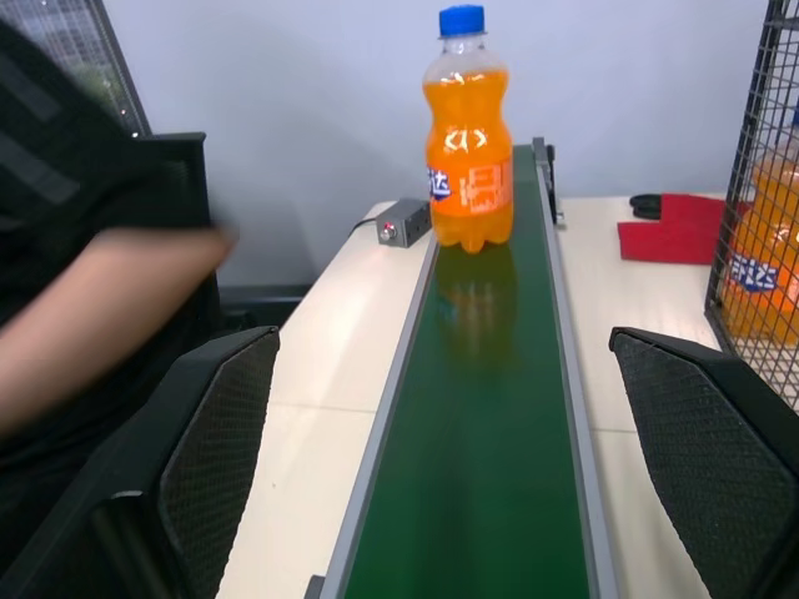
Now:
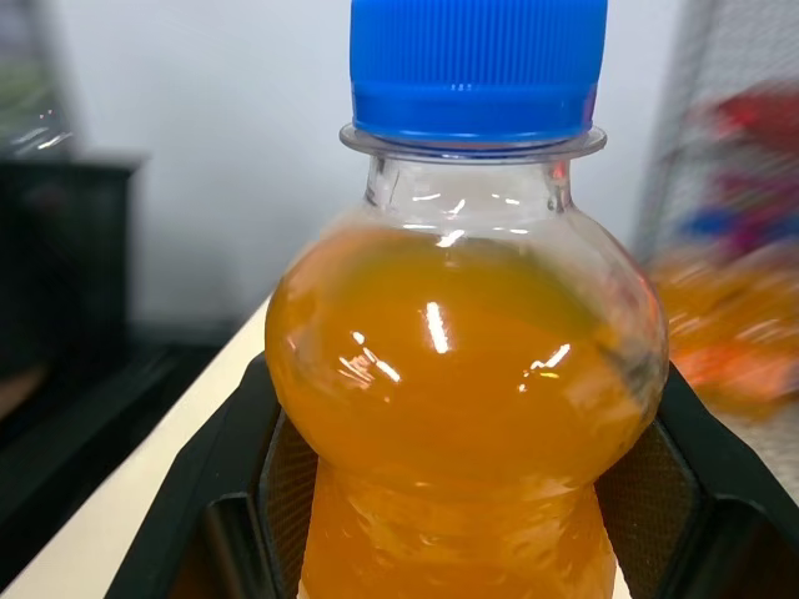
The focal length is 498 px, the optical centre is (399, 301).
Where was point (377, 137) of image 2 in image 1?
moved
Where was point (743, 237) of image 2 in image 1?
out of view
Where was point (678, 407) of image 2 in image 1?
on the gripper
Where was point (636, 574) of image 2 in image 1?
on the gripper
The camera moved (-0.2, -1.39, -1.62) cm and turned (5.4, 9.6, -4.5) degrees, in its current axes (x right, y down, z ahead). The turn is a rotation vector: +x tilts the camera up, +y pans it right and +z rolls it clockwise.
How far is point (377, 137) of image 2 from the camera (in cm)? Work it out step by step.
Match in image 1: it moved, so can't triangulate
Depth by eye ≈ 6.4 cm
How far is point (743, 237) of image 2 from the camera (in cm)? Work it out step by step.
Match in image 1: out of view, so can't triangulate
Depth by eye ≈ 35.0 cm
